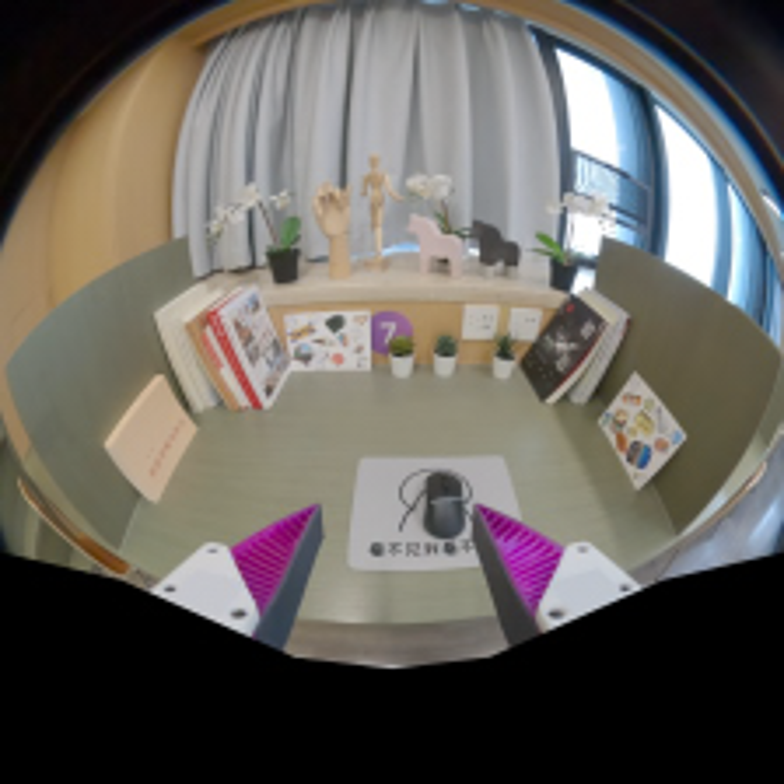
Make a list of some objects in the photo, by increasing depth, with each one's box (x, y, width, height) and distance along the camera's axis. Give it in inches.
black computer mouse: [424, 472, 42, 67], 15.5 in
white mouse pad: [346, 455, 172, 115], 15.8 in
book: [105, 374, 91, 126], 17.7 in
book: [598, 374, 88, 116], 17.8 in
book: [570, 290, 60, 116], 19.4 in
book: [182, 290, 66, 120], 19.8 in
book: [154, 284, 66, 129], 20.1 in
book: [210, 284, 80, 126], 21.6 in
wooden mannequin figure: [312, 182, 38, 98], 23.3 in
book: [522, 294, 84, 108], 24.3 in
white potted orchid: [406, 175, 63, 63], 25.4 in
white potted orchid: [206, 182, 95, 102], 25.5 in
wooden mannequin figure: [360, 154, 42, 116], 25.5 in
black horse figurine: [472, 220, 50, 46], 26.0 in
pink horse figurine: [406, 214, 56, 62], 26.5 in
small potted succulent: [494, 332, 20, 46], 27.2 in
small potted succulent: [388, 336, 25, 42], 27.4 in
small potted succulent: [434, 336, 24, 42], 27.6 in
book: [284, 312, 87, 59], 28.3 in

